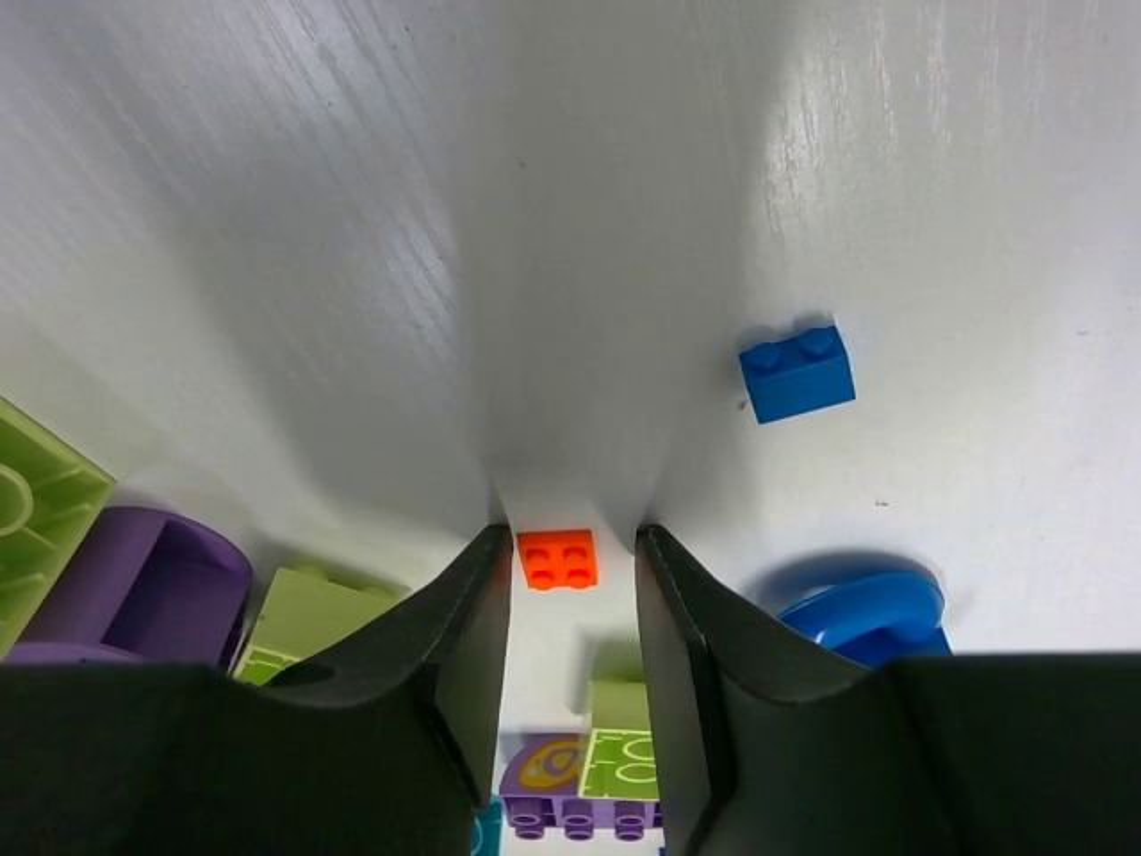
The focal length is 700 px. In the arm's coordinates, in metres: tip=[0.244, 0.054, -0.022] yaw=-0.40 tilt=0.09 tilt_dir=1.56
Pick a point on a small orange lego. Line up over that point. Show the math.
Small orange lego: pixel (557, 557)
Where the gripper would land: (570, 538)
Error right in the picture ≈ -0.003 m
Error up in the picture ≈ -0.005 m
Picture right, in the arm's axes = (cos(yaw), sin(yaw)) = (cos(-0.40), sin(-0.40)) = (0.921, -0.389)
Picture up, in the arm's axes = (-sin(yaw), cos(yaw)) = (0.389, 0.921)
Move = error right × picture right + error up × picture up = -0.003 × (0.921, -0.389) + (-0.005) × (0.389, 0.921) = (-0.005, -0.003) m
New position = tip + move = (0.244, 0.054) + (-0.005, -0.003) = (0.239, 0.051) m
Distance to move = √((-0.005)² + (-0.003)²) = 0.006 m
Lined up to begin with (within 0.02 m)? 0.006 < 0.02, so yes
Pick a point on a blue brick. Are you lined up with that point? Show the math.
Blue brick: pixel (797, 375)
Where the gripper would land: (570, 538)
Error right in the picture ≈ 0.035 m
Error up in the picture ≈ 0.051 m
Picture right, in the arm's axes = (cos(yaw), sin(yaw)) = (cos(-0.40), sin(-0.40)) = (0.921, -0.389)
Picture up, in the arm's axes = (-sin(yaw), cos(yaw)) = (0.389, 0.921)
Move = error right × picture right + error up × picture up = 0.035 × (0.921, -0.389) + 0.051 × (0.389, 0.921) = (0.052, 0.033) m
New position = tip + move = (0.244, 0.054) + (0.052, 0.033) = (0.296, 0.087) m
Distance to move = √(0.052² + 0.033²) = 0.062 m
Lined up (within 0.02 m)? 0.062 ≥ 0.02, so no
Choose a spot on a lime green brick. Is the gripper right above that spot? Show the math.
Lime green brick: pixel (54, 491)
Where the gripper would land: (570, 538)
Error right in the picture ≈ -0.096 m
Error up in the picture ≈ 0.021 m
Picture right, in the arm's axes = (cos(yaw), sin(yaw)) = (cos(-0.40), sin(-0.40)) = (0.921, -0.389)
Picture up, in the arm's axes = (-sin(yaw), cos(yaw)) = (0.389, 0.921)
Move = error right × picture right + error up × picture up = -0.096 × (0.921, -0.389) + 0.021 × (0.389, 0.921) = (-0.080, 0.057) m
New position = tip + move = (0.244, 0.054) + (-0.080, 0.057) = (0.164, 0.111) m
Distance to move = √((-0.080)² + 0.057²) = 0.098 m
Lined up (within 0.02 m)? 0.098 ≥ 0.02, so no
